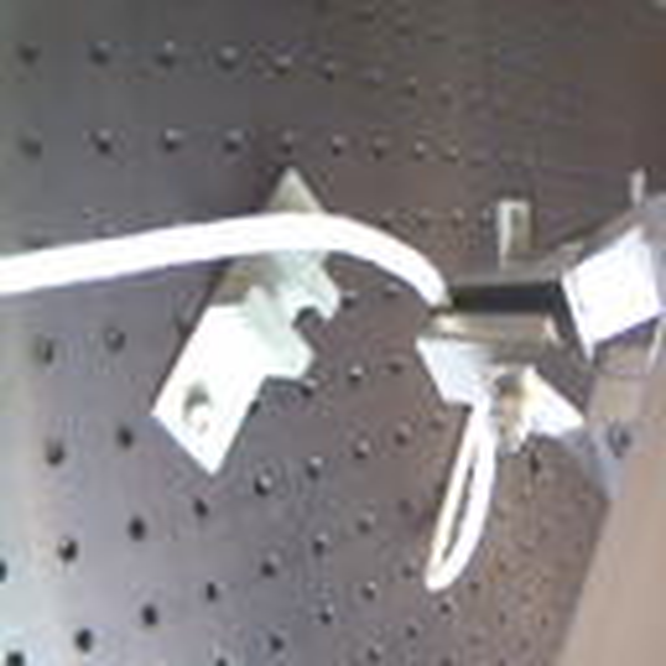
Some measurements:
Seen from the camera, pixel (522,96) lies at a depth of 32 cm.
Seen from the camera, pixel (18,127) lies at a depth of 15 cm.
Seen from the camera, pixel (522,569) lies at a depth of 31 cm.
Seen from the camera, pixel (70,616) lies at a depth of 16 cm.
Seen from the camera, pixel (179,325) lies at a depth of 19 cm.
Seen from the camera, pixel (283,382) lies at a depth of 21 cm.
